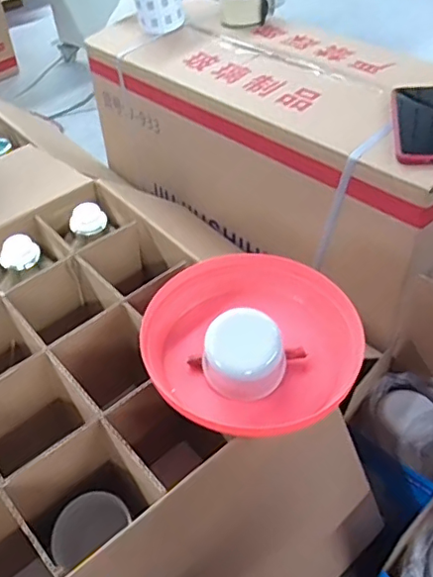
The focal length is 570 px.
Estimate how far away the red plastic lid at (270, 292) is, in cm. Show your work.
Edges: (139, 345), (365, 345)
Real size: about 24.2 cm
Size in pixels = 365 - 139 = 226 px
Depth = focal length * real size / size in pixels = 570 * 24.2 / 226 = 61.0 cm
